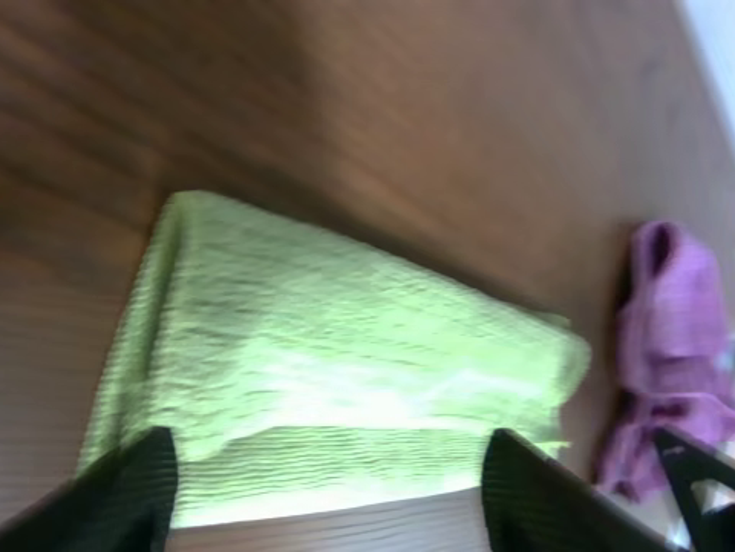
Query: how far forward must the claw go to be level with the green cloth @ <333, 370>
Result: 8.6 cm.
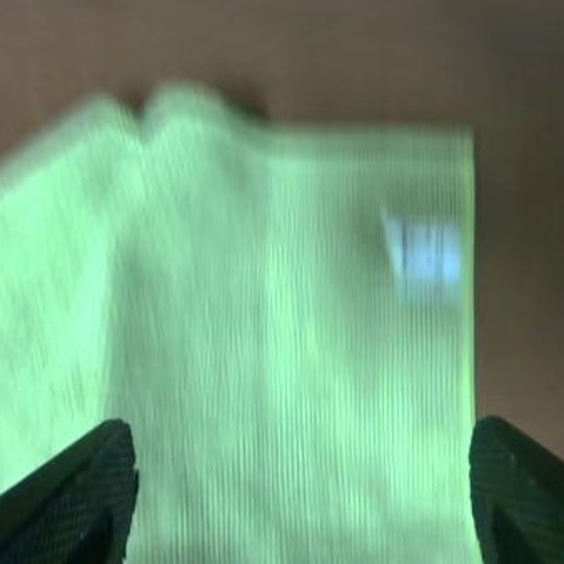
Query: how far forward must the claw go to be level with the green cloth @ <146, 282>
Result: 11.1 cm.
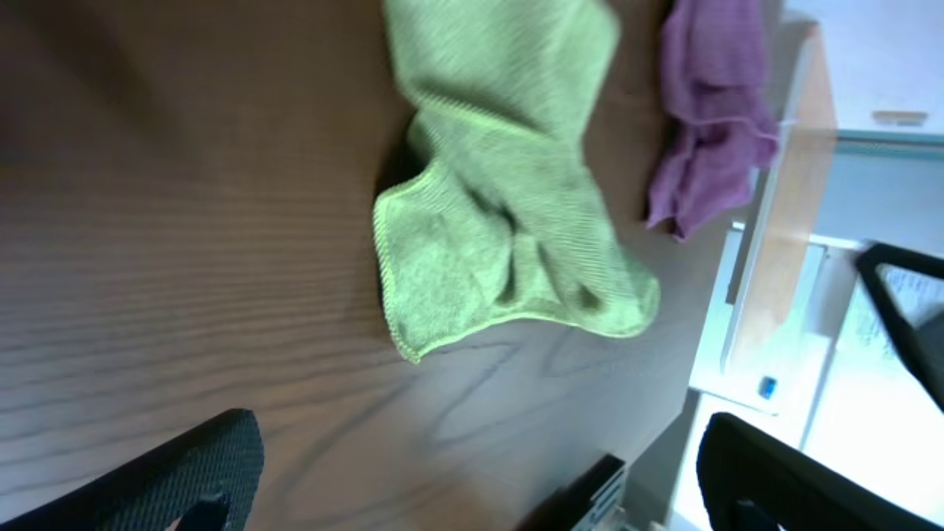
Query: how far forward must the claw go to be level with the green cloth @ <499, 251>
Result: 17.0 cm.
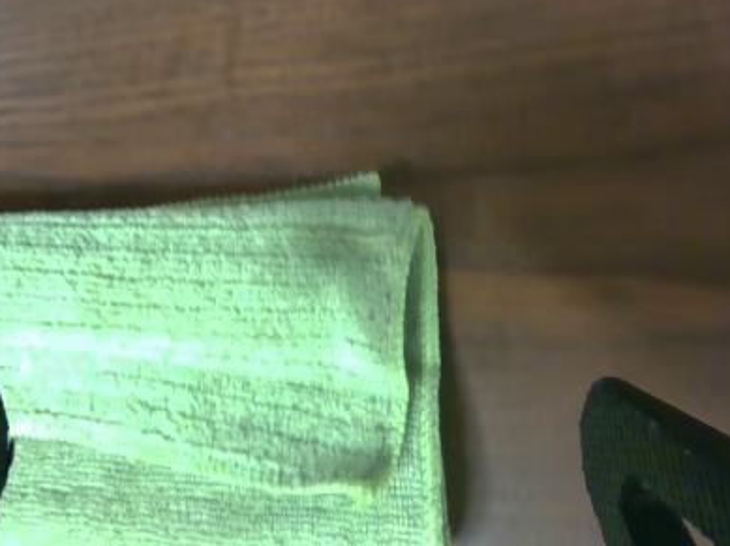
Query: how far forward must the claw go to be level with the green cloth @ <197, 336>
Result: 6.8 cm.
